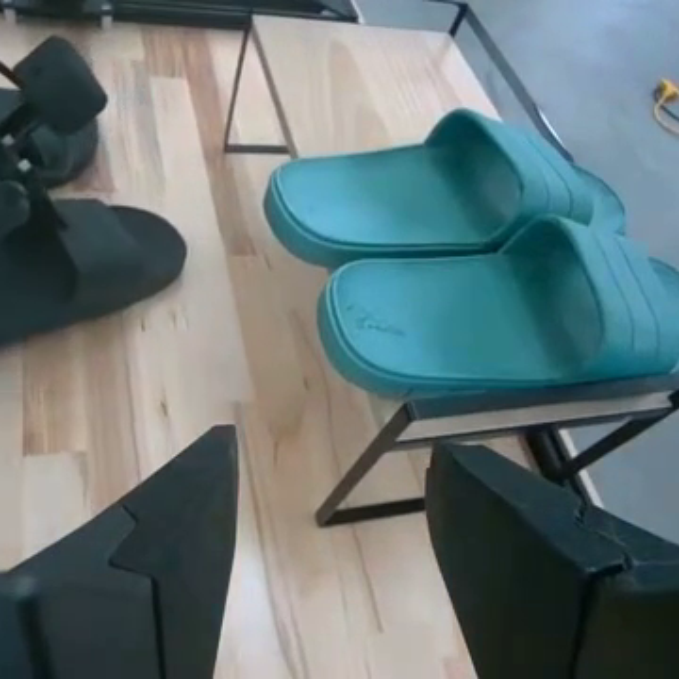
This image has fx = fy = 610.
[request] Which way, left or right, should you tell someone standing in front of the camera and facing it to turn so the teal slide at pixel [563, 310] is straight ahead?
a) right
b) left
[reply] b)
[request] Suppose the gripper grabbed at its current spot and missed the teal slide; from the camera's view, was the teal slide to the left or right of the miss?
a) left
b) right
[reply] b)
